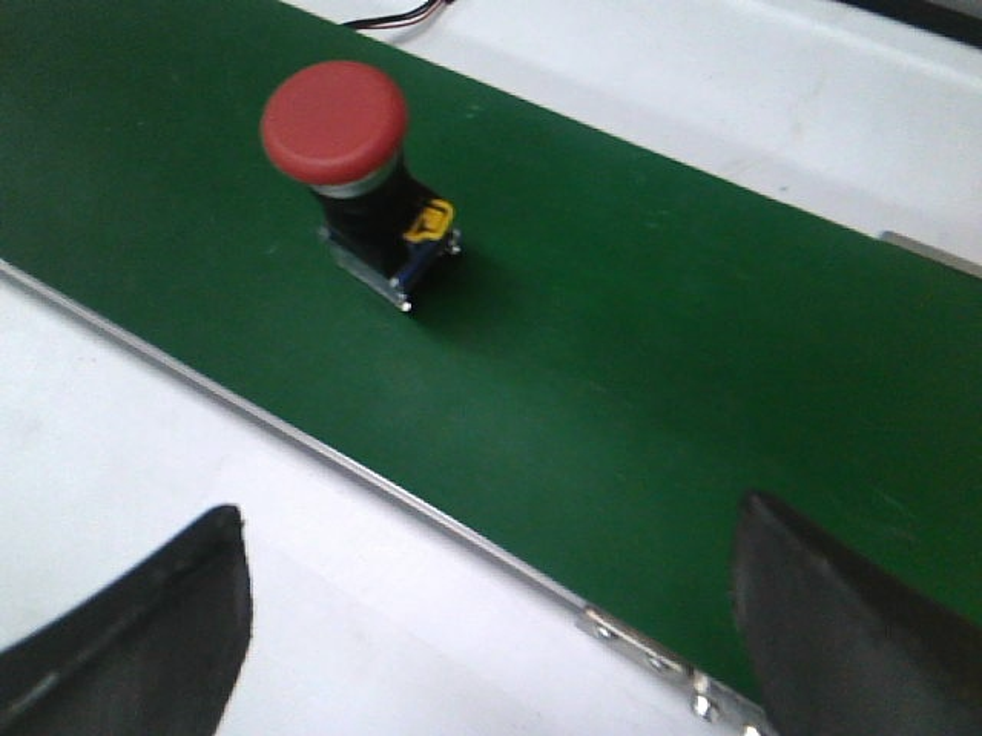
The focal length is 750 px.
Planning a pinch grasp: is the red button narrower than the 1.9 cm finger gap? Format: JSON -> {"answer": false}
What's the camera's distance to the red button? Use cm. Format: JSON -> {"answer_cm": 17.6}
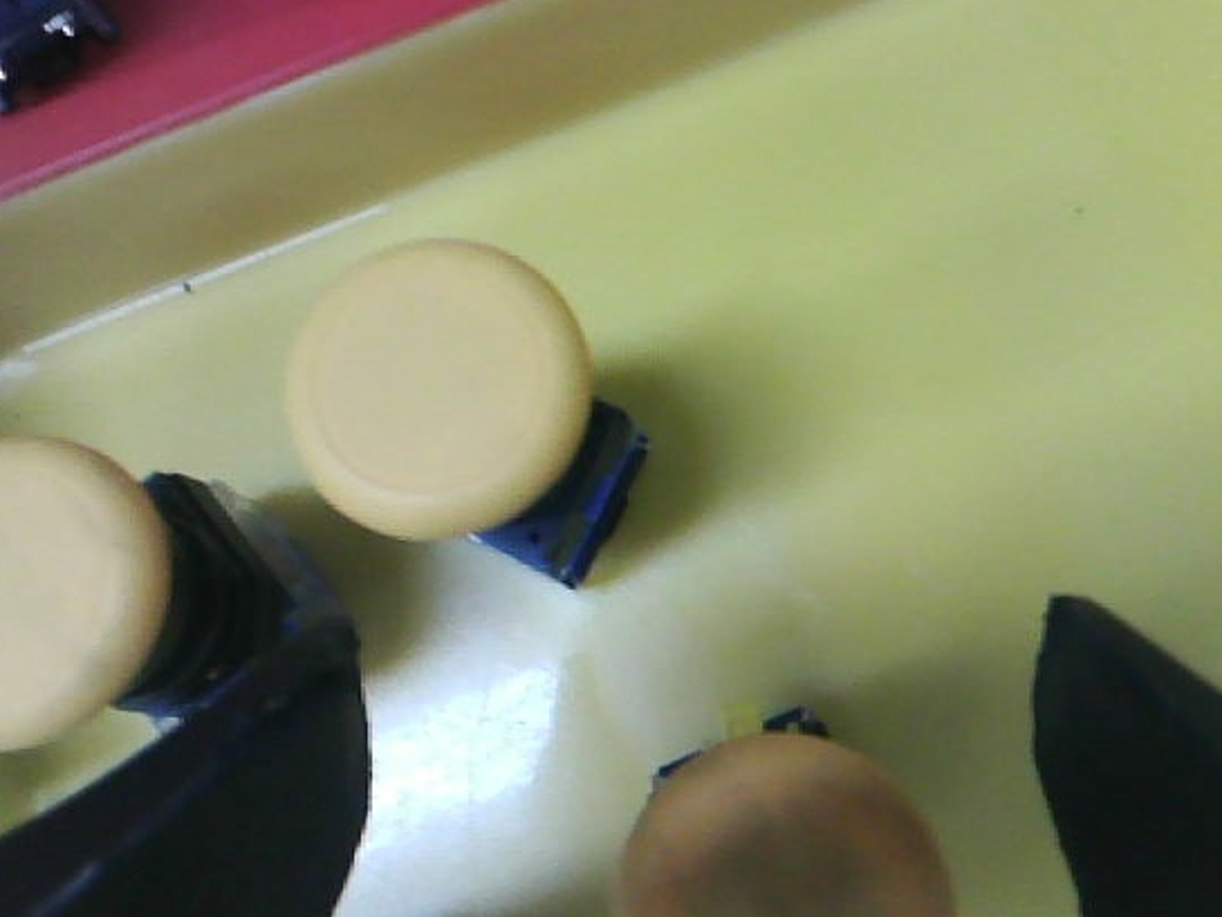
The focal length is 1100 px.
Planning a pinch grasp: is the yellow cap at <440, 373> narrower than the 1.7 cm finger gap? Format: JSON -> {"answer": false}
What's the camera's distance to the yellow cap at <440, 373>? Use cm. Format: JSON -> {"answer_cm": 13.6}
